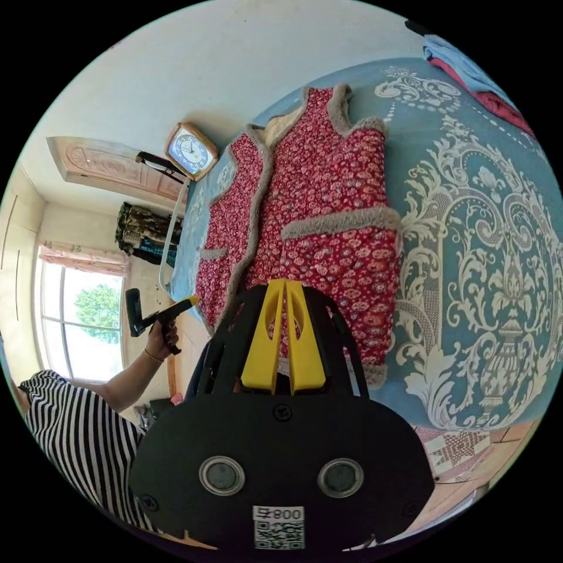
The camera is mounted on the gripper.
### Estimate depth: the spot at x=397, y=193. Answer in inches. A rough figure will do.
About 6 inches

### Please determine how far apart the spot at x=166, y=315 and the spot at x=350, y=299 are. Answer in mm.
About 374 millimetres

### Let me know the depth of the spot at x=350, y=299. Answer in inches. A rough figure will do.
About 6 inches

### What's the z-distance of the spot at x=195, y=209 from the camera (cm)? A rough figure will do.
About 72 centimetres

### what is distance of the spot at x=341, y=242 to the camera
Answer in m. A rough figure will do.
About 0.16 metres

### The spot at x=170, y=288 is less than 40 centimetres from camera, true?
No

